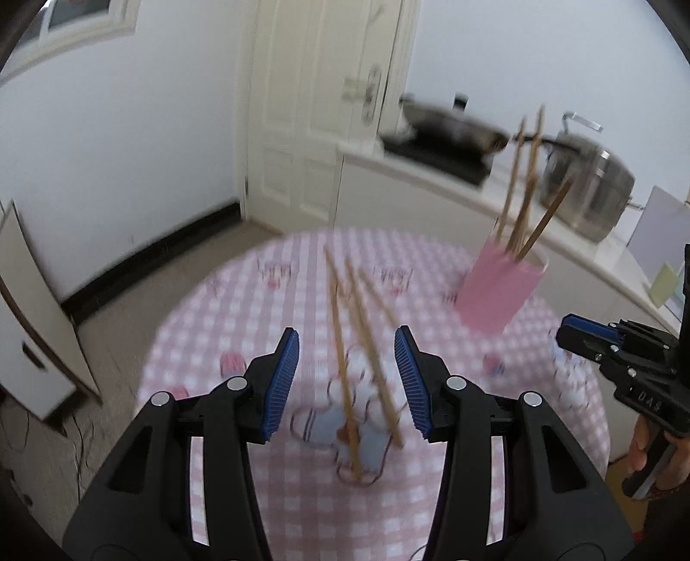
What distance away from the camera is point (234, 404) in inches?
2.63

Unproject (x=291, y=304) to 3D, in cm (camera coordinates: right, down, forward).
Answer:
(-6.2, 4.2, 29.2)

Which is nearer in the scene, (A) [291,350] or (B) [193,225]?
(A) [291,350]

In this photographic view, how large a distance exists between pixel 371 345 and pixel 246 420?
210 mm

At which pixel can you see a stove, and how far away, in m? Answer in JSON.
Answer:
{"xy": [440, 157], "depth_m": 0.540}

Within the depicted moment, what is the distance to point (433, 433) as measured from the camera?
0.06 meters

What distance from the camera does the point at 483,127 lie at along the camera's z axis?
499 mm

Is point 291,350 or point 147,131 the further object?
point 147,131

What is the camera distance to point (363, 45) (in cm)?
81.0

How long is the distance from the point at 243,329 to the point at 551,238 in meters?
0.57

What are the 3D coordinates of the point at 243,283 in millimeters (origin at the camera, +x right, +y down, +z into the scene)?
(-125, 20, 305)

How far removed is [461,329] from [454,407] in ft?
0.83

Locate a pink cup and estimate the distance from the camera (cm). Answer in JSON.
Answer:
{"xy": [500, 289], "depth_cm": 25.3}

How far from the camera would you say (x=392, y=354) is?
258mm

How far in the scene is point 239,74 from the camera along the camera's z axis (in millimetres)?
1137

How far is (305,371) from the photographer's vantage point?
23.0 centimetres

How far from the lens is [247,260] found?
1.115 feet

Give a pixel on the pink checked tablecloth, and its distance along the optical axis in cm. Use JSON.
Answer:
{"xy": [259, 345], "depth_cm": 24.3}

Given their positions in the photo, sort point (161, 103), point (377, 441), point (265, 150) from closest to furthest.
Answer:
point (377, 441) → point (161, 103) → point (265, 150)

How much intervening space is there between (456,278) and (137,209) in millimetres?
1474

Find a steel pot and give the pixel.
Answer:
(591,186)

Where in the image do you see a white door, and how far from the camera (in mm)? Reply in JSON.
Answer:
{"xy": [315, 108], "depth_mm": 1080}

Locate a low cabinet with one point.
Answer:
[26,328]
